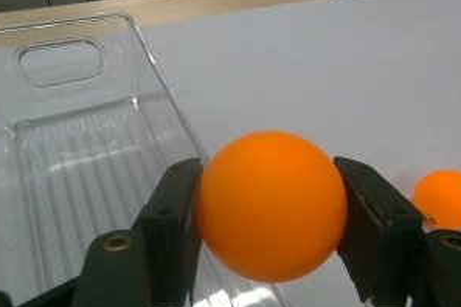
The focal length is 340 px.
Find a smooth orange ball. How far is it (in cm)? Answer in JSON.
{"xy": [272, 199], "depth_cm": 7.0}
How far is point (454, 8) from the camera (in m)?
0.451
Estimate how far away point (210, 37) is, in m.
0.343
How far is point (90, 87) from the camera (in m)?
0.262
